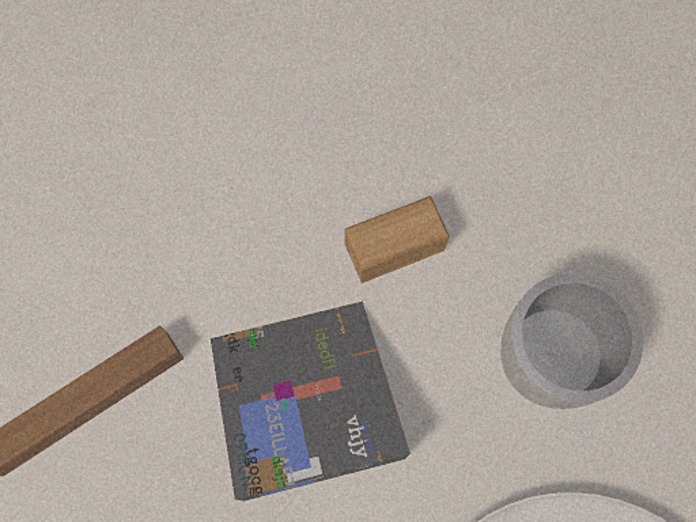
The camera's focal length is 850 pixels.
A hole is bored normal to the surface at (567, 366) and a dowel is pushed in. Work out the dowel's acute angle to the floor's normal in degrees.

0 degrees

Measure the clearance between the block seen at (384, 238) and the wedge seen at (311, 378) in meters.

0.008 metres

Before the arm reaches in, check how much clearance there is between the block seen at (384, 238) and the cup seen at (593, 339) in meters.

0.041 metres

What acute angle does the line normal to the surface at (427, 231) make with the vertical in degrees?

1 degree

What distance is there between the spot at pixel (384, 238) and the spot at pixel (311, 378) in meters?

0.067 metres

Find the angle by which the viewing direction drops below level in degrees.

73 degrees

